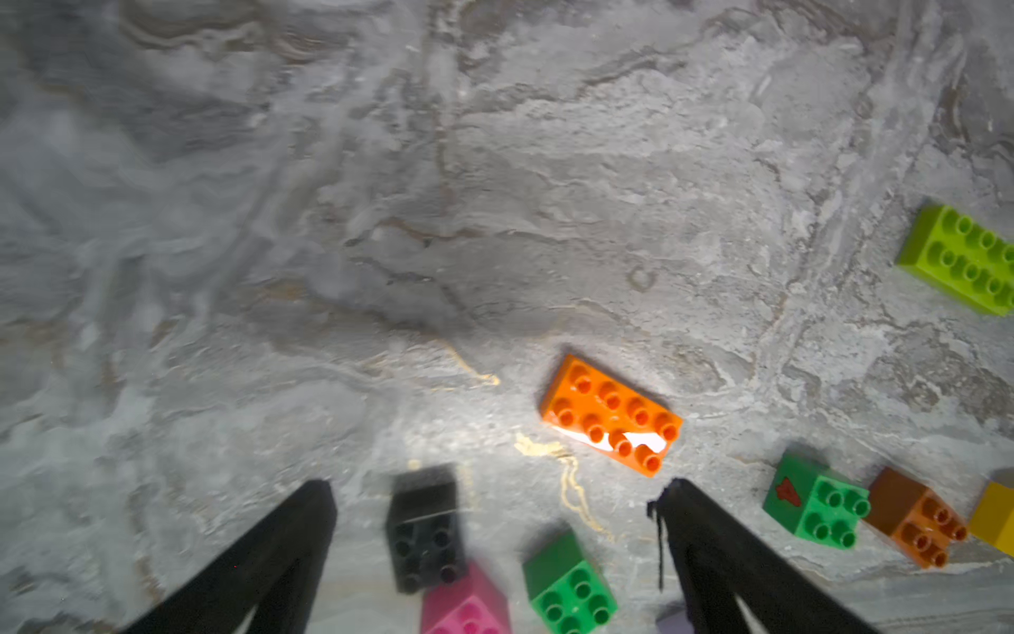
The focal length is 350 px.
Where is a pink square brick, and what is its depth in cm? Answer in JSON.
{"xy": [466, 606], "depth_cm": 16.6}
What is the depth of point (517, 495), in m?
0.179
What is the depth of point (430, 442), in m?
0.170
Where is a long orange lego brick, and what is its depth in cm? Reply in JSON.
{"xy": [593, 408], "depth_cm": 16.6}
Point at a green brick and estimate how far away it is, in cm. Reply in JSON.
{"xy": [572, 599], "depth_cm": 16.5}
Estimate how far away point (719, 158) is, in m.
0.167
